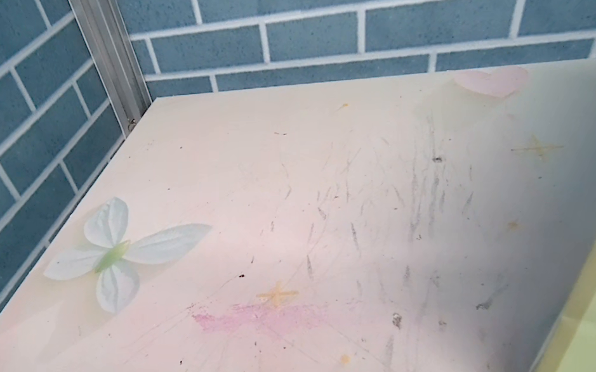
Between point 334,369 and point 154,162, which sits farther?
point 154,162

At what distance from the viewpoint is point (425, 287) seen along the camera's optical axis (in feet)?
0.76

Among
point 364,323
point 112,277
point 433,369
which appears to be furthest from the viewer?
point 112,277

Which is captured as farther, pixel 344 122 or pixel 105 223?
pixel 344 122

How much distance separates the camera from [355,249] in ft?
0.85

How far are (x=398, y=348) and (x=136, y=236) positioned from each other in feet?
0.63

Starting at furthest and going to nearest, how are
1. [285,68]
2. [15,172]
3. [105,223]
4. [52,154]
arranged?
[285,68] → [52,154] → [15,172] → [105,223]

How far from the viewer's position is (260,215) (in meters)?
0.30

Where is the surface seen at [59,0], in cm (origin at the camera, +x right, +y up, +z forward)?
(-22.6, 15.9, 41.3)

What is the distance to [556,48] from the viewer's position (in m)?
0.42

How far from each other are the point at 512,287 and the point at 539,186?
8.2 centimetres

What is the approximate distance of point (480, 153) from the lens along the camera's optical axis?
318 millimetres

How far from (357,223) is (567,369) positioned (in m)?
0.15

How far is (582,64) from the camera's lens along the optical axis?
1.278ft

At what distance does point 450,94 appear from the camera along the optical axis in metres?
0.38

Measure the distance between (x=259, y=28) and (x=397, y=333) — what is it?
33.0 centimetres

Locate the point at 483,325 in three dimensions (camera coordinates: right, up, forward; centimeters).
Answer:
(8.9, -6.4, 21.1)

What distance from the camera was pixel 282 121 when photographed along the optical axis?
1.279 feet

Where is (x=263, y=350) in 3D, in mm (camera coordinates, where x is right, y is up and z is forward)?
(-18, -80, 211)

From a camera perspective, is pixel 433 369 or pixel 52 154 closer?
pixel 433 369

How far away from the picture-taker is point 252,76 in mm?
480

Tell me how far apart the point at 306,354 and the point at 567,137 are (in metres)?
0.23

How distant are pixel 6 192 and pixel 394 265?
30.9cm
